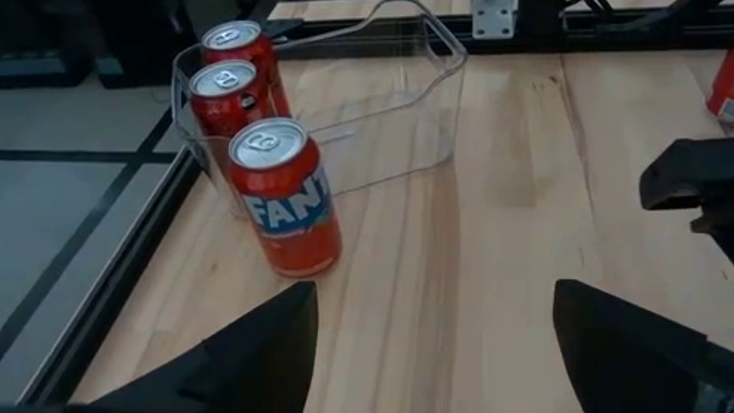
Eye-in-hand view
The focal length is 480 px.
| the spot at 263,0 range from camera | 117 in |
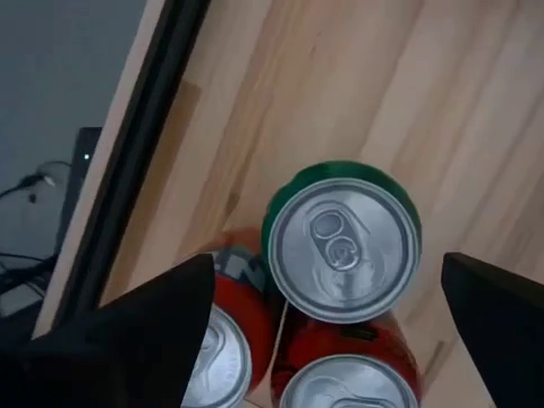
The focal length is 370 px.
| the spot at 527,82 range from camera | 9 in |
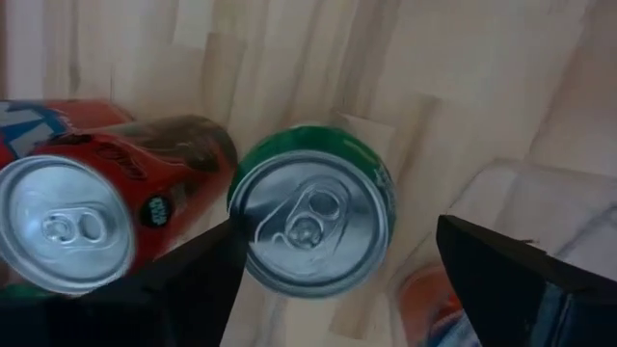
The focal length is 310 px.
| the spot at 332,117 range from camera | 9 in |
